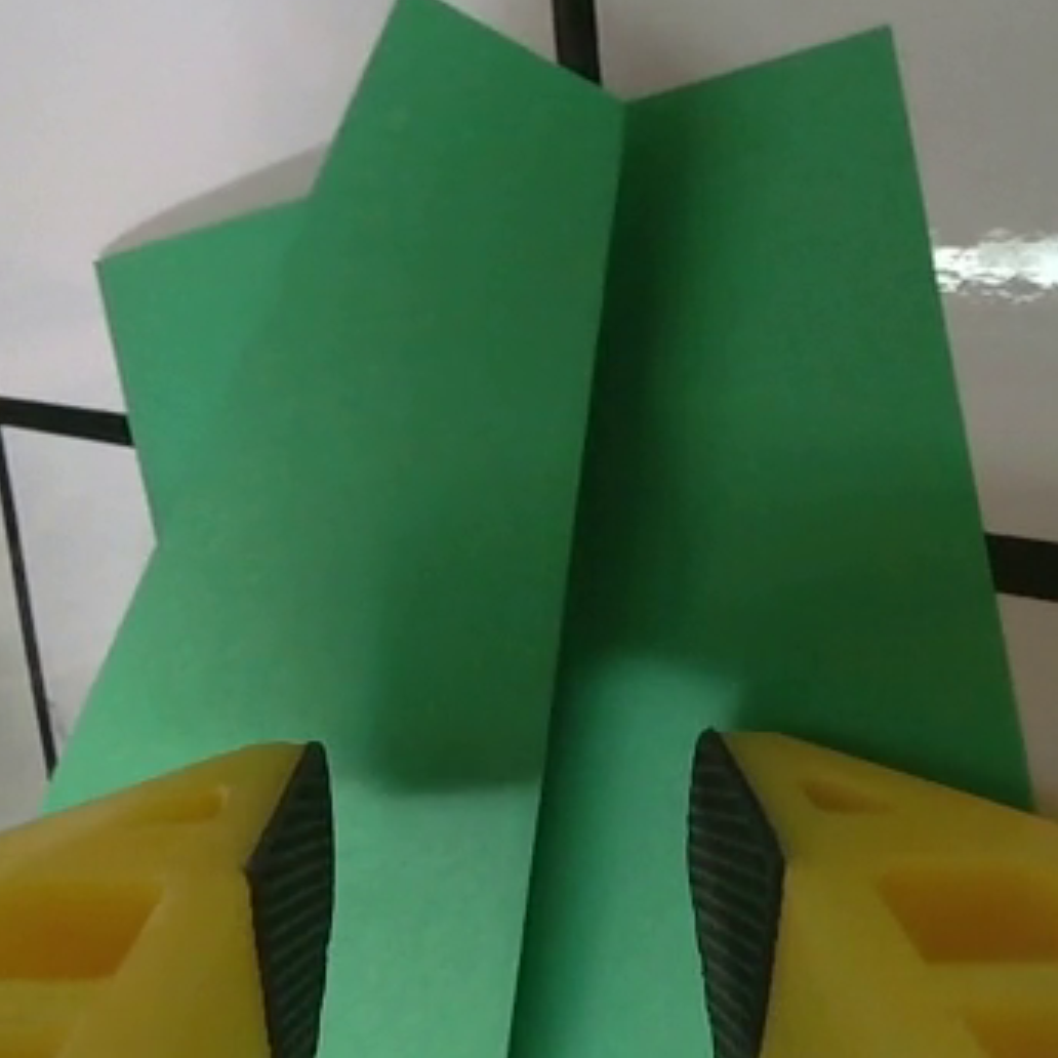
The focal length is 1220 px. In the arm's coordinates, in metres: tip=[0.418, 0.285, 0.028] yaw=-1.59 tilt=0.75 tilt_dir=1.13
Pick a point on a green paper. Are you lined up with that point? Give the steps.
Green paper: at (352, 585)
Where the gripper would land if lowered vertically: (524, 791)
Error right in the picture ≈ -0.011 m
Error up in the picture ≈ 0.016 m
Picture right, in the arm's axes = (cos(yaw), sin(yaw)) = (cos(-1.59), sin(-1.59)) = (-0.019, -1.000)
Picture up, in the arm's axes = (-sin(yaw), cos(yaw)) = (1.000, -0.019)
Move = error right · picture right + error up · picture up = -0.011 · (-0.019, -1.000) + 0.016 · (1.000, -0.019) = (0.016, 0.011) m
Goal = tip + move = (0.418, 0.285) + (0.016, 0.011) = (0.434, 0.296) m
Distance to move = √(0.016² + 0.011²) = 0.019 m
Lined up (within 0.02 m)? 0.019 < 0.02, so yes
